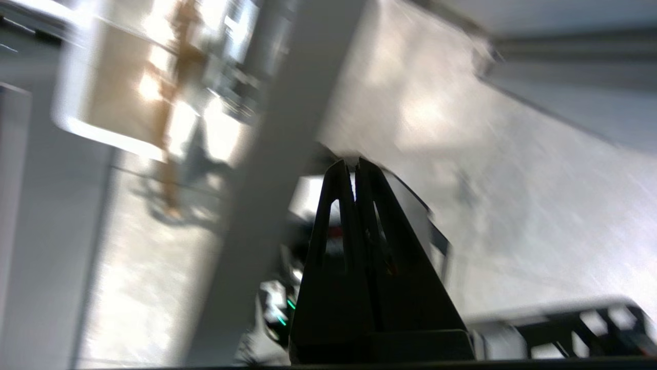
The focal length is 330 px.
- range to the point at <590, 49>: 56.1cm
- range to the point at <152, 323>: 96.1cm
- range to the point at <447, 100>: 91.2cm
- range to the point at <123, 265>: 89.1cm
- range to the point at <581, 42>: 57.7cm
